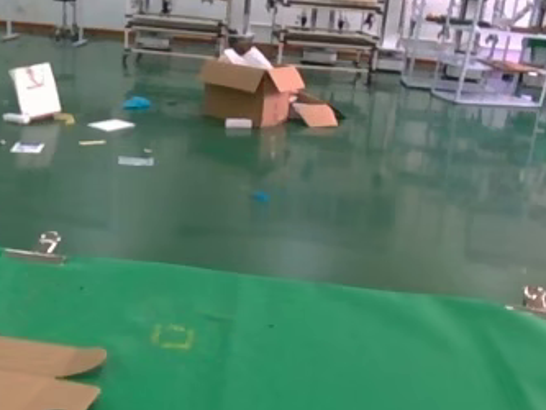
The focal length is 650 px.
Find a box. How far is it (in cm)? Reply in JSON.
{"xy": [240, 92], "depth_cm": 425.7}
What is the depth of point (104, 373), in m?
0.57
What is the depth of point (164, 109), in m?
4.63
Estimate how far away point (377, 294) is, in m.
0.75
